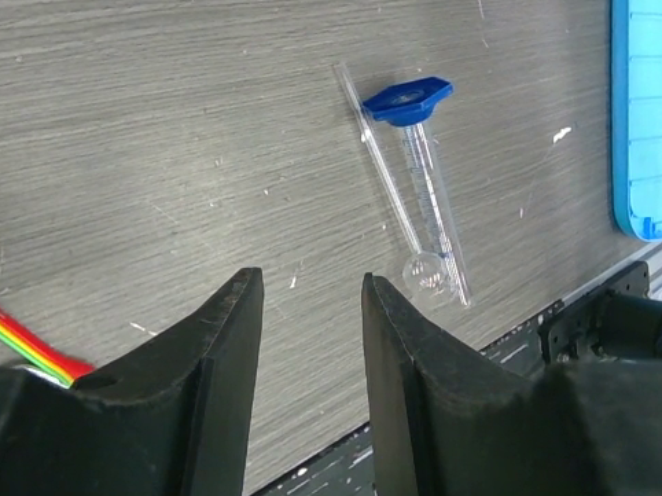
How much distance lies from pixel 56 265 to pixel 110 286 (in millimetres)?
27

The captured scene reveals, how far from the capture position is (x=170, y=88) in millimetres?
267

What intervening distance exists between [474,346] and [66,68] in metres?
0.35

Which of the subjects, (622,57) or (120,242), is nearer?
(120,242)

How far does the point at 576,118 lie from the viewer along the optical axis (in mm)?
498

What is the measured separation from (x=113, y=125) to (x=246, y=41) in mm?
88

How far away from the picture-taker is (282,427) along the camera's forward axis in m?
0.33

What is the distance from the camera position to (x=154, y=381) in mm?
73

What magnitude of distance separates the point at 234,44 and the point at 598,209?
41.5cm

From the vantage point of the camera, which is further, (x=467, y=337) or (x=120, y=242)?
(x=467, y=337)

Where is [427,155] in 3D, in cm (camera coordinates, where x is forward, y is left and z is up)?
(38.1, -6.9, 6.6)

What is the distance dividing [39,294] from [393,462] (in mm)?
208

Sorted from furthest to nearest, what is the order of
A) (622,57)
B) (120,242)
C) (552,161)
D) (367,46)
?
(622,57) → (552,161) → (367,46) → (120,242)

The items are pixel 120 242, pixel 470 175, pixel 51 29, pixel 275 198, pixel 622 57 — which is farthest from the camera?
pixel 622 57

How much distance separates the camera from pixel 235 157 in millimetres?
293

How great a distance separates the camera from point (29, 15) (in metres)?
0.23

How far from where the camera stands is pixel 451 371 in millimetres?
81

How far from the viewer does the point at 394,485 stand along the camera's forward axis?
89mm

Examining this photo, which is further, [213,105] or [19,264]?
[213,105]

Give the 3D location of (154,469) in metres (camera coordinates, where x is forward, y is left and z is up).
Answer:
(0.058, 0.019, -0.023)

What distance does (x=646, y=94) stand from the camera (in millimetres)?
547

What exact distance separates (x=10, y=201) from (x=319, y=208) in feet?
0.55

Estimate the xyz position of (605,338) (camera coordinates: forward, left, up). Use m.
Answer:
(0.525, -0.263, -0.087)
